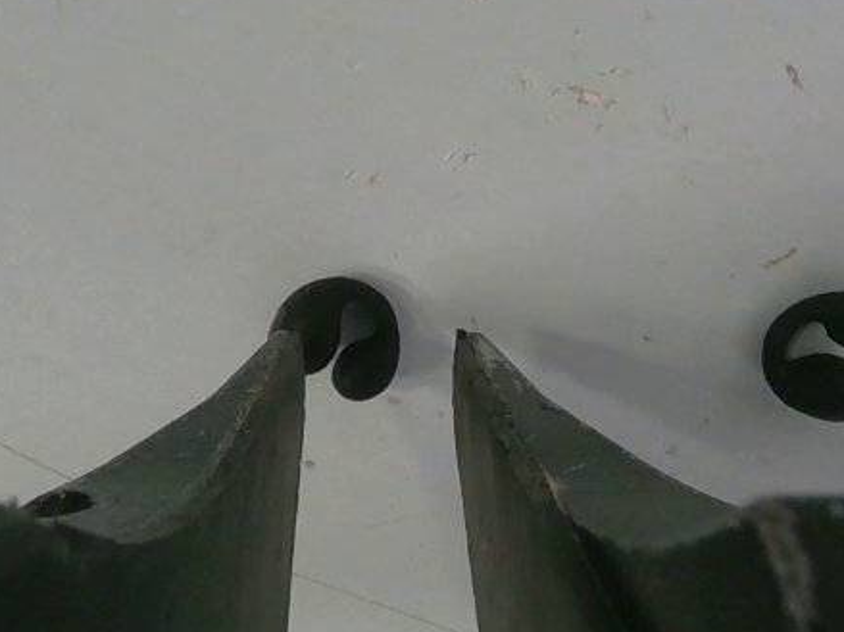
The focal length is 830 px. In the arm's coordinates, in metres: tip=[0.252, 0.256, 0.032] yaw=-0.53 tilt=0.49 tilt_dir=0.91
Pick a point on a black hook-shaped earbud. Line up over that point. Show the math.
Black hook-shaped earbud: pixel (818, 383)
Going straight down, the gripper lands at: (371, 306)
Gap right in the picture ≈ 0.091 m
Gap up in the picture ≈ -0.016 m
Picture right, in the arm's axes = (cos(yaw), sin(yaw)) = (cos(-0.53), sin(-0.53)) = (0.863, -0.506)
Picture up, in the arm's axes = (-sin(yaw), cos(yaw)) = (0.506, 0.863)
Move = gap right · picture right + gap up · picture up = 0.091 · (0.863, -0.506) + (-0.016) · (0.506, 0.863) = (0.070, -0.060) m
Goal = tip + move = (0.252, 0.256) + (0.070, -0.060) = (0.322, 0.196) m
Length of the move = √(0.070² + (-0.060)²) = 0.092 m
Lined up before moving (within 0.02 m)? 0.092 ≥ 0.02, so no
